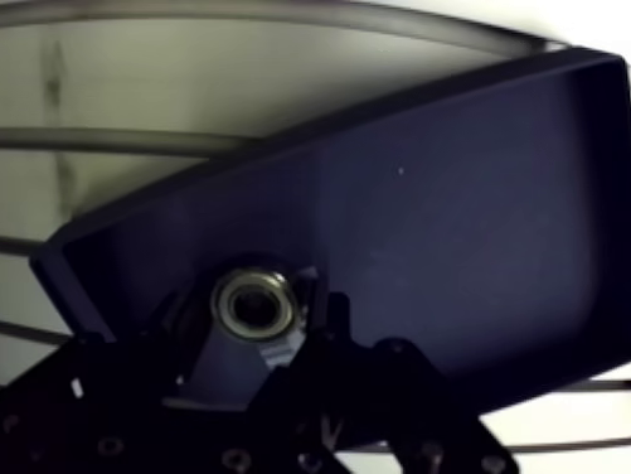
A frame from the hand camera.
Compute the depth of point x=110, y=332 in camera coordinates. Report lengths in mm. 169 millimeters
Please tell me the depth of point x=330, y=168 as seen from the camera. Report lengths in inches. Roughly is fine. 6 inches
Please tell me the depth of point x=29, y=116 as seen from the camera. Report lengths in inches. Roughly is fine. 6 inches
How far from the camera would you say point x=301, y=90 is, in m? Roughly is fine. 0.15 meters
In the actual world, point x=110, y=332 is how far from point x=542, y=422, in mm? 214 millimeters
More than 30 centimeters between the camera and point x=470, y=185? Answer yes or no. No
